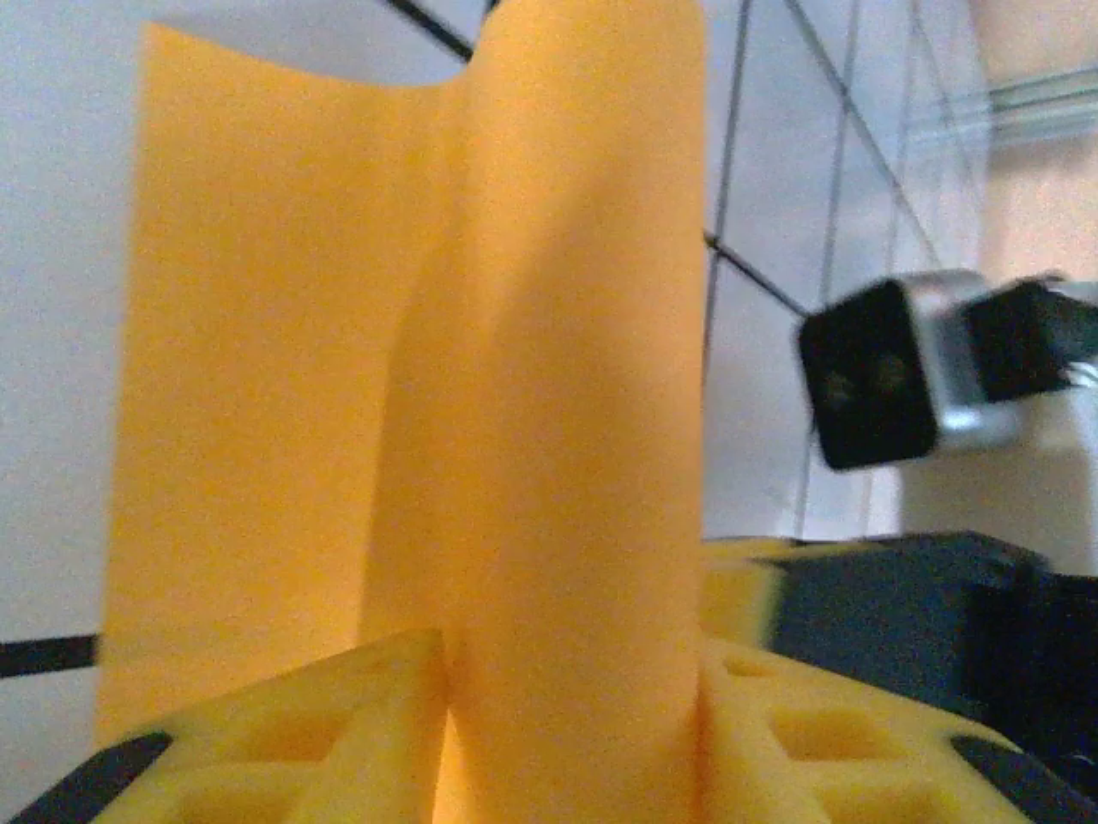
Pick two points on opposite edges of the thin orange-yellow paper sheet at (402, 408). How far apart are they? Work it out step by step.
Physical span ≈ 6.9 cm
Edge pixels: (122, 405), (699, 412)
Span in pixels = √((699 - 122)² + (412 - 405)²) = 577 px
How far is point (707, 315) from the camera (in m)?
0.20
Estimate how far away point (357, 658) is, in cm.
8.1
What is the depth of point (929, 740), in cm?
6.3
